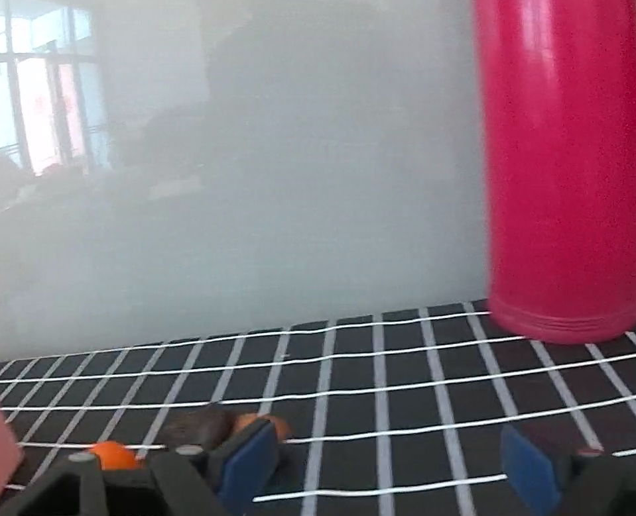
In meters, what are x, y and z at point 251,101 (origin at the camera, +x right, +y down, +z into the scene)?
(-0.059, -0.133, 0.403)

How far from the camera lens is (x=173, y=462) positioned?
84mm

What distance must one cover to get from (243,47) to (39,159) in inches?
9.01

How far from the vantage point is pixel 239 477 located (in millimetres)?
100

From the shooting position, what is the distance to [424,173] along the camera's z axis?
410 millimetres

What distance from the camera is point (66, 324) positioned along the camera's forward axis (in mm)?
478

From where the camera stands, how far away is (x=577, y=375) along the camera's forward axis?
0.282 meters

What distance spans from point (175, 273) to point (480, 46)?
32.6 cm

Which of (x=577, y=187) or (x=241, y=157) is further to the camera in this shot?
(x=241, y=157)

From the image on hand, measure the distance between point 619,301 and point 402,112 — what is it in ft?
0.752

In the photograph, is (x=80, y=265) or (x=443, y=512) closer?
(x=443, y=512)

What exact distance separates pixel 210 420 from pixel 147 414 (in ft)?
0.336

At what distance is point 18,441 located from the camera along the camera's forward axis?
1.017ft

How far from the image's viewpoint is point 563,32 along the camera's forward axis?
26.6 cm

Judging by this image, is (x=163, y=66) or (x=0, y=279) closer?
(x=163, y=66)

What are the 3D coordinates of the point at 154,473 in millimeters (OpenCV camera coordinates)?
(-31, 38, 80)

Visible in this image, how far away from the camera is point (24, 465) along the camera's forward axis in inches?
11.08

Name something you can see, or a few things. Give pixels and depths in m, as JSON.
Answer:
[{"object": "dark fruit", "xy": [198, 424], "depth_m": 0.249}, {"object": "tall pink thermos jug", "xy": [560, 124], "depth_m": 0.288}, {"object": "orange", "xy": [113, 455], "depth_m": 0.227}]
